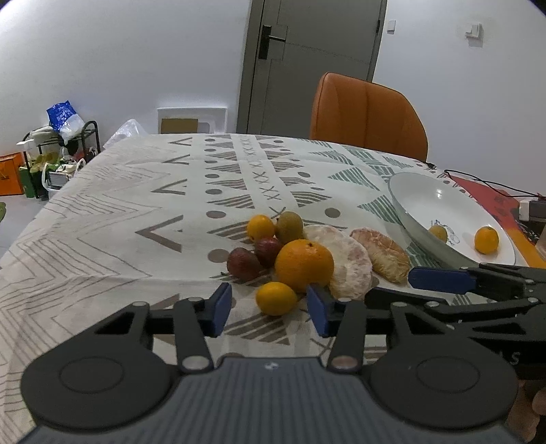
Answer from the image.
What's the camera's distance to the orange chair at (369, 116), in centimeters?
73.5 cm
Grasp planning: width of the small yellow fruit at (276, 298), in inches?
1.0 in
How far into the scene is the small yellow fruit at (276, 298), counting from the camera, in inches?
6.3 in
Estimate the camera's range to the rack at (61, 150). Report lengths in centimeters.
121.3 cm
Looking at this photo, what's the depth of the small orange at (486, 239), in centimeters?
23.9 cm
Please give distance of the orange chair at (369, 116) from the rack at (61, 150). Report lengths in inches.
70.8 in
